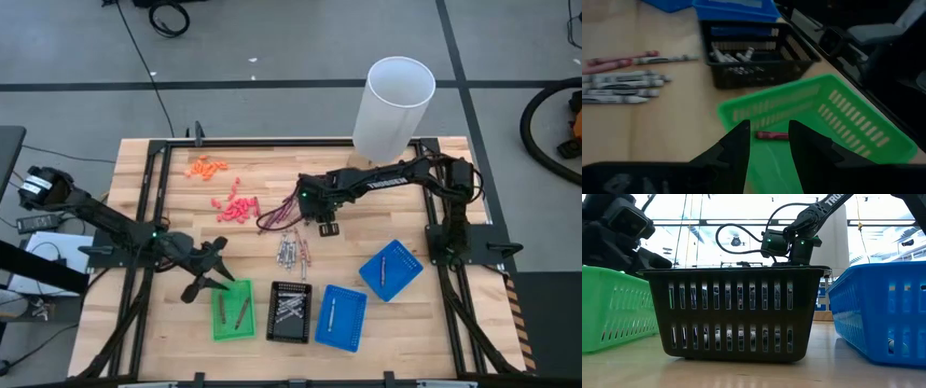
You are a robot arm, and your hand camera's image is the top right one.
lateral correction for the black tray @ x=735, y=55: left
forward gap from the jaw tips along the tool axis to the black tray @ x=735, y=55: 21cm
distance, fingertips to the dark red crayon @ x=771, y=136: 9cm
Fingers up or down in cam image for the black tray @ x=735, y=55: up
